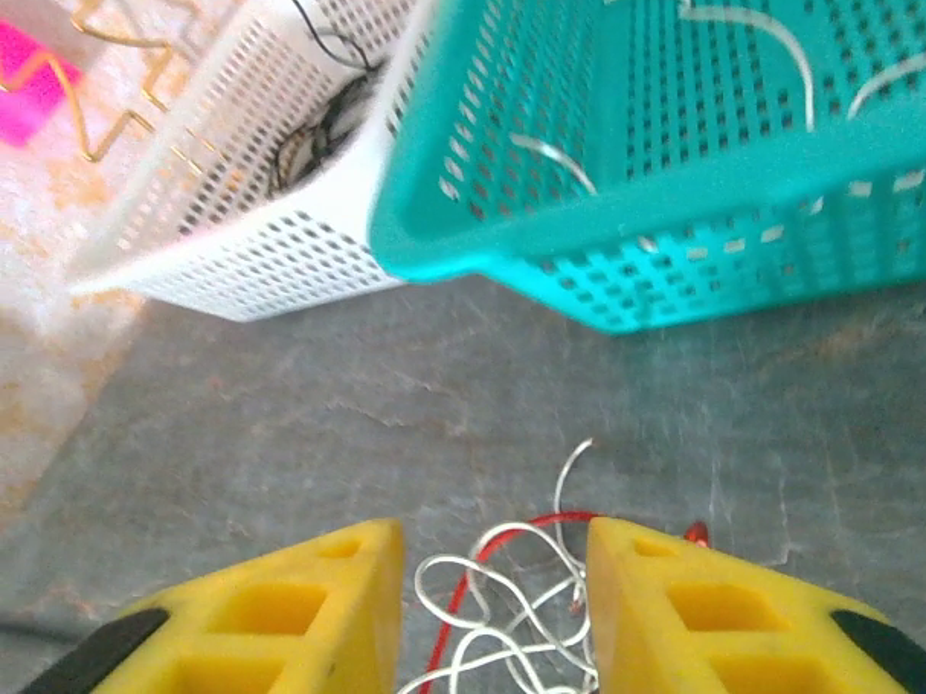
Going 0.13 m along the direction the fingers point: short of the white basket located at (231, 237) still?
yes

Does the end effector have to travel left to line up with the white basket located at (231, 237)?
yes

